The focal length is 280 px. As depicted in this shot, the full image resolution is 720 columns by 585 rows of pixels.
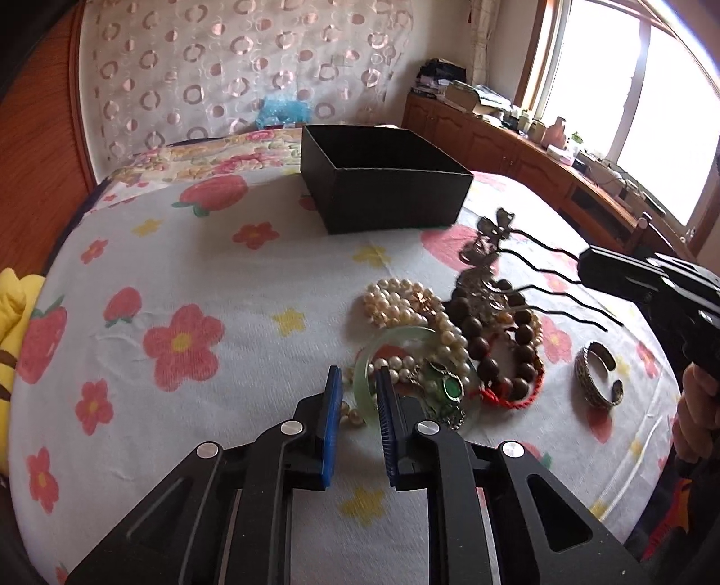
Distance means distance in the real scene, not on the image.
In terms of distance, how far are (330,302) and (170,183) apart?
98.3 cm

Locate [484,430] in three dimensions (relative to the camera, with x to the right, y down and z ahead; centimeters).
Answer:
(6.8, 6.8, 12.9)

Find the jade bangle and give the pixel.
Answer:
(367, 360)

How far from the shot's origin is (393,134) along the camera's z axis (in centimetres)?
27.1

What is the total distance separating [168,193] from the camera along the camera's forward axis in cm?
23.4

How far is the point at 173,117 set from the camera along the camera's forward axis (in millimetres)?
1220

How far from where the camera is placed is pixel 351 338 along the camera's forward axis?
0.16 m

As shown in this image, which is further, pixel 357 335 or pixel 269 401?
pixel 357 335

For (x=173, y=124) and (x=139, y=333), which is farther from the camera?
(x=173, y=124)

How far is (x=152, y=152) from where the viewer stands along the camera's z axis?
2.856ft

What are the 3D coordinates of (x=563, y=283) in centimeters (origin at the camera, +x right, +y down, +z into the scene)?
(21.0, -2.3, 22.9)

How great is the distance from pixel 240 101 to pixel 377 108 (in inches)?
40.46

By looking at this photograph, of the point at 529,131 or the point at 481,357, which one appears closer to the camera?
the point at 481,357

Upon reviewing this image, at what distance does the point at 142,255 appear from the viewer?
173 mm

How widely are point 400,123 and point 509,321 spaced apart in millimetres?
2342

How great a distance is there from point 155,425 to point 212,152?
123.6 centimetres

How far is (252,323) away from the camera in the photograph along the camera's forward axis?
15.2 cm

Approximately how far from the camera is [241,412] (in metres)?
0.12
